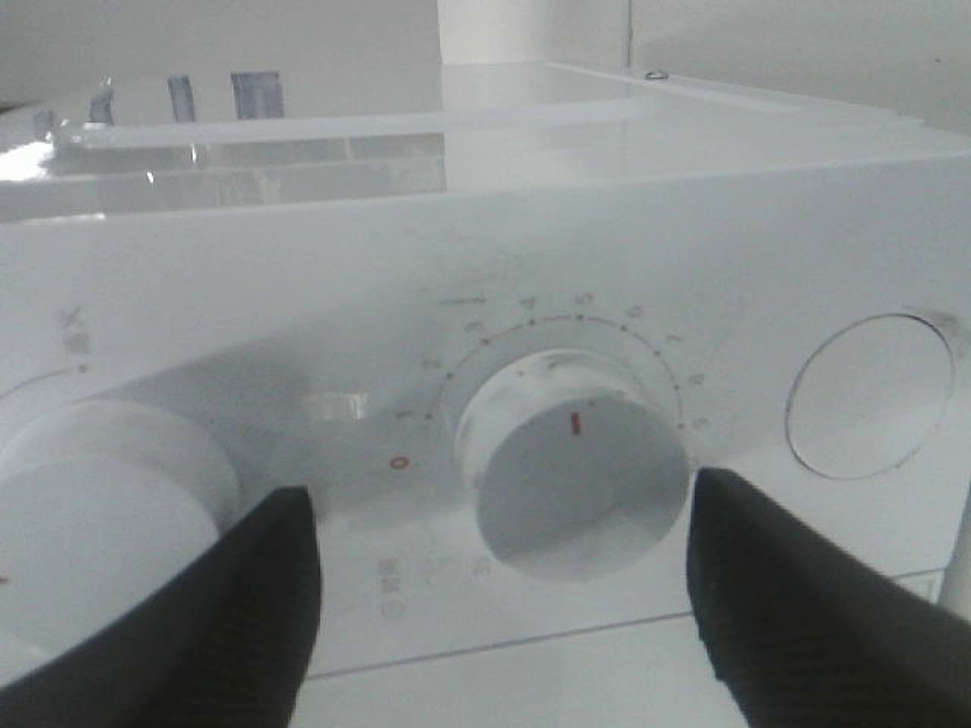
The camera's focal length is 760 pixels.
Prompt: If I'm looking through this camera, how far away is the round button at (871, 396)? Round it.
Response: 15 centimetres

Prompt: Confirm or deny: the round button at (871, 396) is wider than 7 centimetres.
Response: no

